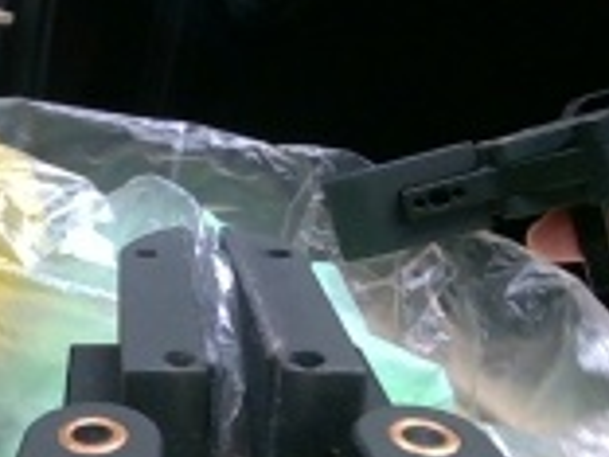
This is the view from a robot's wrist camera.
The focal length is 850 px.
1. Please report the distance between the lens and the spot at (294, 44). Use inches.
66.1 in
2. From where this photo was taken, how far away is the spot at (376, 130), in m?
1.573 m
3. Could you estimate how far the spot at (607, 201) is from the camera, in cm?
21.0 cm
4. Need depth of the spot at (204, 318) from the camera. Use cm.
9.3 cm
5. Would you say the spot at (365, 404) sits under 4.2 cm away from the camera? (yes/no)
no
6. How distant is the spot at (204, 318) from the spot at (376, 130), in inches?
59.0 in
